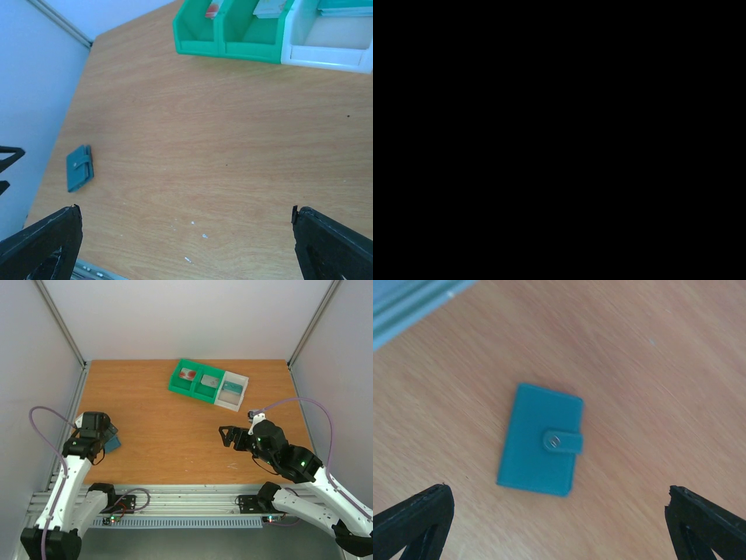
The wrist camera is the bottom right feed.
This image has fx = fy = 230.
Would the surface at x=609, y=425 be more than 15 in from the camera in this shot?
No
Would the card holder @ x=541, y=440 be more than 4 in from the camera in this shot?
Yes
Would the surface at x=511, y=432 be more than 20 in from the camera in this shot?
No
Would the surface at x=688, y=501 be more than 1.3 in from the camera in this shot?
Yes
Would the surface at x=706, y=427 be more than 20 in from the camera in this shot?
No
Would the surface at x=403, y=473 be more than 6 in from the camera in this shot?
Yes
